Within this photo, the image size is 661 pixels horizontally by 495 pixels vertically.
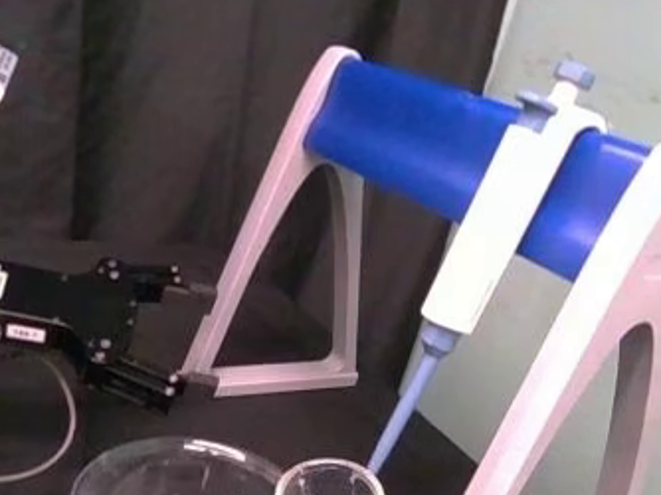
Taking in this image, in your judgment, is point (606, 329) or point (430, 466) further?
point (430, 466)

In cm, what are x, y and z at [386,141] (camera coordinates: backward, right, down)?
(-50.4, 3.4, -6.5)

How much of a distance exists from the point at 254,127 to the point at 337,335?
0.35m

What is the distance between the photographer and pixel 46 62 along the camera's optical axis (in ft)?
2.64

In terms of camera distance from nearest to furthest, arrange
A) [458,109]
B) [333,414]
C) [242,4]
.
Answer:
[458,109], [333,414], [242,4]

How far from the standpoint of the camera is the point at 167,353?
0.66 meters

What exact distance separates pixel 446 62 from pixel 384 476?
22.90 inches

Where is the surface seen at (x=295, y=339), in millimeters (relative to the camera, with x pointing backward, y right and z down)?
(-759, -35, 91)

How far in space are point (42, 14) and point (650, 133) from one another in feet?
2.04

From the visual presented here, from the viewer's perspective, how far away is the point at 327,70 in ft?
1.86

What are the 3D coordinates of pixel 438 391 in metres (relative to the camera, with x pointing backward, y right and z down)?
(-1.075, 0.147, 0.199)

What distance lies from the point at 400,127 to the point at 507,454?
0.712 ft

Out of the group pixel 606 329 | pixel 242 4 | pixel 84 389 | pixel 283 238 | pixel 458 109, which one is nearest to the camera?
pixel 606 329

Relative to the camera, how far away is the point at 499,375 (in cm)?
98.8

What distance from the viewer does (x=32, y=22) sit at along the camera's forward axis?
2.576 ft

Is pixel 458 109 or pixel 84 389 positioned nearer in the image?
pixel 458 109

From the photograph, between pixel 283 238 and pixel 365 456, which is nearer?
pixel 365 456

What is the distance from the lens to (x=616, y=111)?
2.840ft

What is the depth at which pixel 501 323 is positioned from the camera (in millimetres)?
981

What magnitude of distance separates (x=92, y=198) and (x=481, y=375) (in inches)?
20.96

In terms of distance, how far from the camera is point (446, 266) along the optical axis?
397mm

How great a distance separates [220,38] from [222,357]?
0.38 metres

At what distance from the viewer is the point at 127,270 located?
18.83 inches
